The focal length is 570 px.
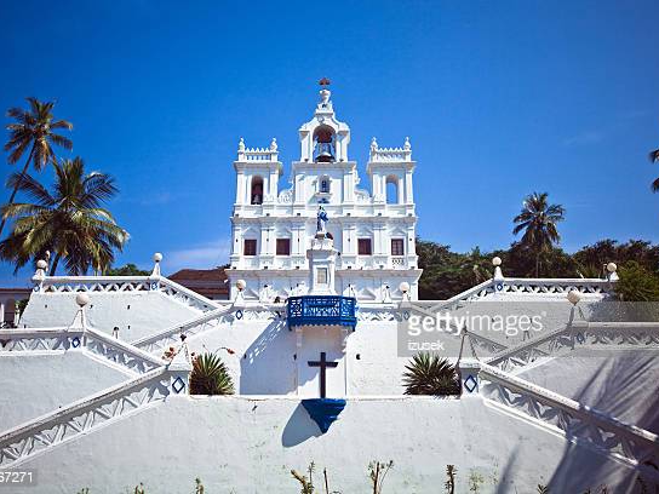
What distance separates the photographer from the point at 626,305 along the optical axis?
2125cm

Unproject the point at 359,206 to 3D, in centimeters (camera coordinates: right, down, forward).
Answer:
(192, -263, 3666)

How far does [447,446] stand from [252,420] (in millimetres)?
4131

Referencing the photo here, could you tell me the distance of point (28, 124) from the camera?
1193 inches

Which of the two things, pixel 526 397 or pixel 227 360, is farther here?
pixel 227 360

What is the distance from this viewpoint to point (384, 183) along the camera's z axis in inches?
1471

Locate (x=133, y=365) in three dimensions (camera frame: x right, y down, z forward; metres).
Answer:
(-5.61, 3.39, 16.21)

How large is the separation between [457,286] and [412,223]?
1105cm

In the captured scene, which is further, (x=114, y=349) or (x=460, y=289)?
(x=460, y=289)

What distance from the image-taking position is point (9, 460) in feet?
37.1

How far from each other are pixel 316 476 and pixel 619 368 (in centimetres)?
928

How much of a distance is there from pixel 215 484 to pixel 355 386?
822cm

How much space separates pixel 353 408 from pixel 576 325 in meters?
7.32

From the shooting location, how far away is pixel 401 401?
12.2 meters

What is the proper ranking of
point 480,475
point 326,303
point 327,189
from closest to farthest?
point 480,475 < point 326,303 < point 327,189

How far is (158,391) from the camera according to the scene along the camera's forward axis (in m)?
12.3

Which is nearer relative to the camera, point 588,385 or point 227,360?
point 588,385

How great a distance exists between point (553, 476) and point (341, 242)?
82.7 ft

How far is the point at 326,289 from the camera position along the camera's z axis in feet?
67.3

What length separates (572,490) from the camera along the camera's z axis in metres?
11.3

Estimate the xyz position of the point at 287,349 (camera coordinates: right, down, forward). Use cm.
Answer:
(-144, 353, 1954)

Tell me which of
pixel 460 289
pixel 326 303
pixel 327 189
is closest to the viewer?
pixel 326 303

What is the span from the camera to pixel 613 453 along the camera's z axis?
11.2 metres
